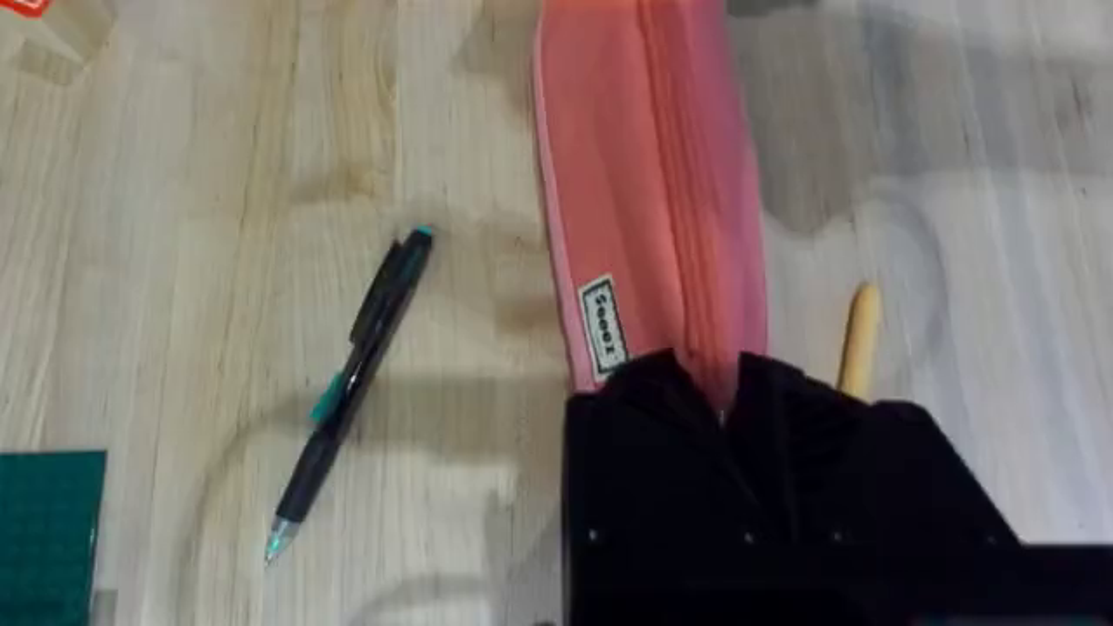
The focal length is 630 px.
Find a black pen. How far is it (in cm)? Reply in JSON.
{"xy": [348, 392], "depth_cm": 26.0}
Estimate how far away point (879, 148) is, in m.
0.30
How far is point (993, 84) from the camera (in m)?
0.32
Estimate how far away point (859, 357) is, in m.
0.28
